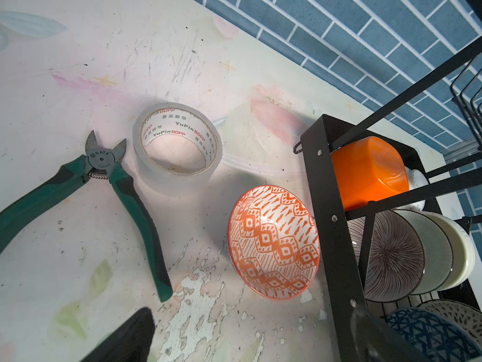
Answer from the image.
Prompt: Starting from the centre of the picture, which direction leads away from the white tape roll at (168, 118), left or right?
Response: right

Prompt: If a perception system reported the white tape roll at (168, 118)'s side relative to the gripper in the camera view without error, which side would it report, right or left?
Response: left

